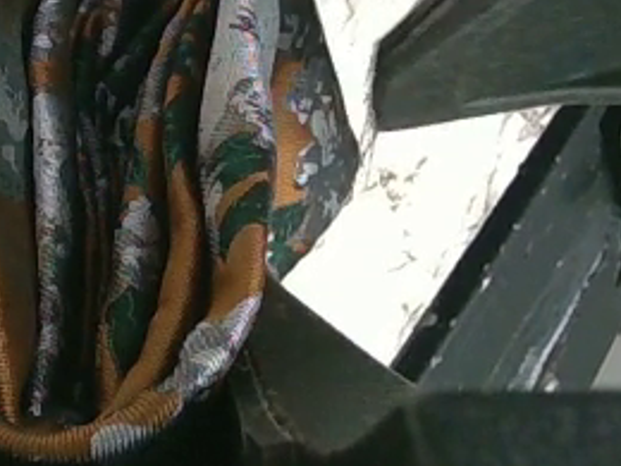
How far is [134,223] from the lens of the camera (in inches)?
4.07

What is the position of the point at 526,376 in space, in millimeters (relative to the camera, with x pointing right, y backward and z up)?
(79, -377, -52)

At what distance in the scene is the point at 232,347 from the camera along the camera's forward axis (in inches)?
3.48

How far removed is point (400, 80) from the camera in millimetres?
134

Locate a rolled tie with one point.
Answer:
(84, 149)

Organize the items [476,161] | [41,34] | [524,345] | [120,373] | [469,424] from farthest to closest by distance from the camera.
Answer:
[524,345]
[476,161]
[41,34]
[120,373]
[469,424]

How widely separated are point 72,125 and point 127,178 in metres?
0.01

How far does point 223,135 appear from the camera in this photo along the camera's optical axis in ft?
0.34

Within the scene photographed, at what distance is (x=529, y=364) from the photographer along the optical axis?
14.91 inches

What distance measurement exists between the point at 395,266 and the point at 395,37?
146 mm

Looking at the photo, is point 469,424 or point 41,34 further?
point 41,34

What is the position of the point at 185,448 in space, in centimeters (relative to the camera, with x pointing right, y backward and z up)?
(-1.1, -8.3, -1.8)

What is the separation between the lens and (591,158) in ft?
1.27

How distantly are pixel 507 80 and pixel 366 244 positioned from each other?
12.4 cm

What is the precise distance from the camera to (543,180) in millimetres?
360

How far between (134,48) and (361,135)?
0.13m

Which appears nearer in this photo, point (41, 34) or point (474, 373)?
point (41, 34)

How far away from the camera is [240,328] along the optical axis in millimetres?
86
